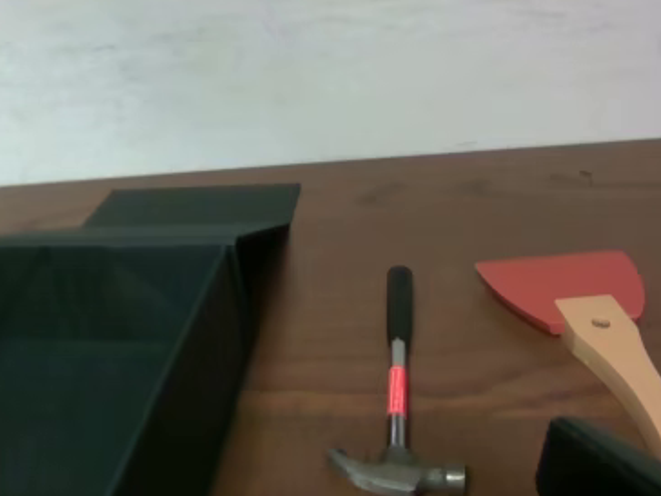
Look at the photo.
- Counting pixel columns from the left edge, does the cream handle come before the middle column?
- No.
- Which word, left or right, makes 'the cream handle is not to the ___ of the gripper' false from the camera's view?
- Right.
